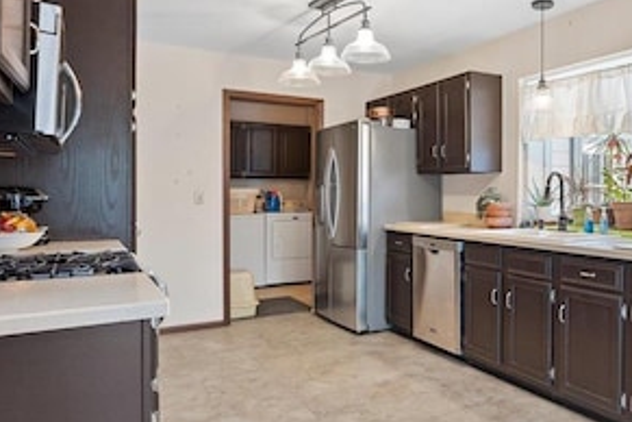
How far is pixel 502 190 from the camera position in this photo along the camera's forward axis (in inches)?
173

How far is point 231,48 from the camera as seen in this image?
5.12 m

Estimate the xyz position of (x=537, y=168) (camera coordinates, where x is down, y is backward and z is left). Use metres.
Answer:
(-0.32, -4.17, -1.67)

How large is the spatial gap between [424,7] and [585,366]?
7.94 ft

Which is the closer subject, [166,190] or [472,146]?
[472,146]

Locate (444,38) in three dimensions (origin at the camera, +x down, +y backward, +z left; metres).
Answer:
(-1.35, -4.48, -1.02)

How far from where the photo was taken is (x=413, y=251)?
4.40 m

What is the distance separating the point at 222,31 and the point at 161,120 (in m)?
0.94

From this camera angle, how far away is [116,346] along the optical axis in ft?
4.65

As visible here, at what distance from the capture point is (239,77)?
5320 mm

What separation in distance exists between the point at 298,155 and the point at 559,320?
5.25 m

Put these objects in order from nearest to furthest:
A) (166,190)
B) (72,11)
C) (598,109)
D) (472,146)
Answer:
(72,11) < (598,109) < (472,146) < (166,190)

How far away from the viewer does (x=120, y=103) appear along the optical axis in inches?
119

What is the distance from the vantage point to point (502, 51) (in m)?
4.39

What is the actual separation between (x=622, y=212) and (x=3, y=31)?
123 inches

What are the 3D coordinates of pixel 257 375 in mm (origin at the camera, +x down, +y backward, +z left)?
(1040, -3866, 331)

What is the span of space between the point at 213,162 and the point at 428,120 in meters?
1.86

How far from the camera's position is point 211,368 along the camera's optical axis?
405 centimetres

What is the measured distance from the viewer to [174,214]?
514 cm

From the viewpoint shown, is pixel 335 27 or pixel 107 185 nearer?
pixel 107 185

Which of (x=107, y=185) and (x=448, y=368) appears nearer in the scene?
(x=107, y=185)

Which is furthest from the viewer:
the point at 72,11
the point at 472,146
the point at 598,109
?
the point at 472,146

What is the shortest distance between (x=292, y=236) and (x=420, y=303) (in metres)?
3.19
